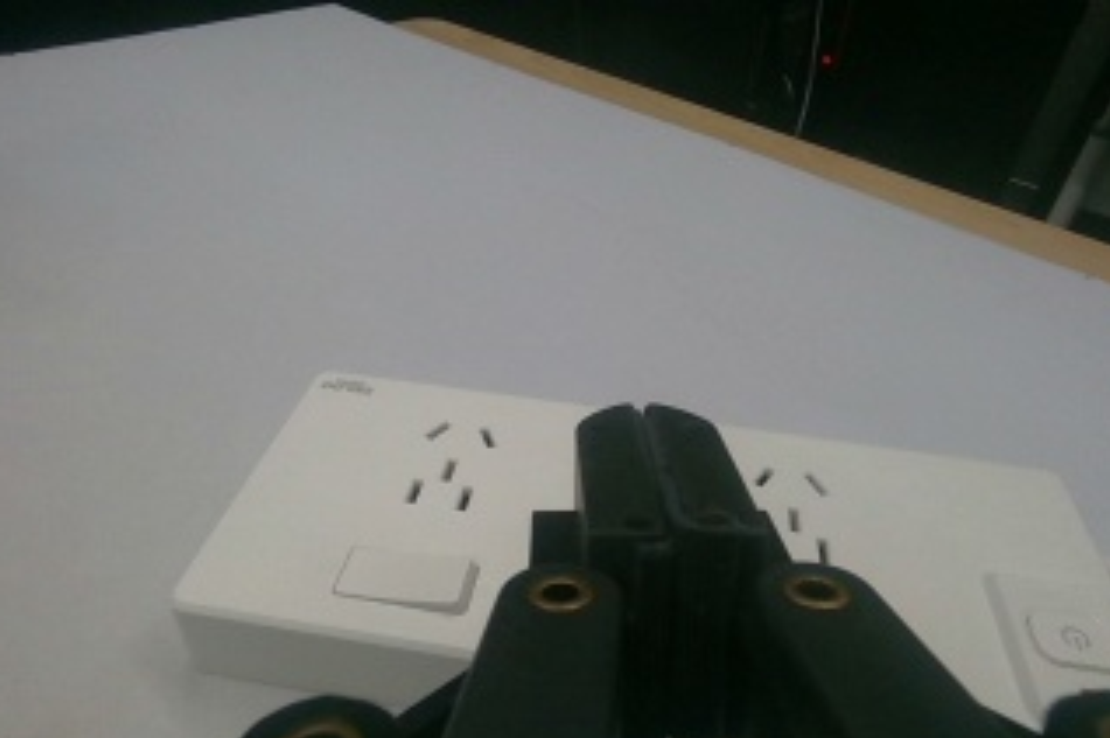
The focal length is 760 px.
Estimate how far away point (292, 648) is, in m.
0.166
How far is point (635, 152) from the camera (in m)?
0.444
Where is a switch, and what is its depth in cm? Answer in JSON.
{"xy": [1062, 638], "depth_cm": 16.6}
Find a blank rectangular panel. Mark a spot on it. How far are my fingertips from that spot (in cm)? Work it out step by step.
Where the fingertips would meet: pixel (615, 463), depth ≈ 11.2 cm
Blank rectangular panel: pixel (404, 578), depth ≈ 17.0 cm
Forward = object depth - fingertip depth = 17.0 - 11.2 = 5.8 cm
Right of the fingertips ≈ -4.3 cm
Down from the fingertips ≈ 2.9 cm
Total distance = √(forward² + right² + down²) = √(5.8² + (-4.3)² + 2.9²) = 7.8 cm
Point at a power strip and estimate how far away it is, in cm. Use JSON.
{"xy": [505, 491], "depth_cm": 19.5}
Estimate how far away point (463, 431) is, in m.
0.212
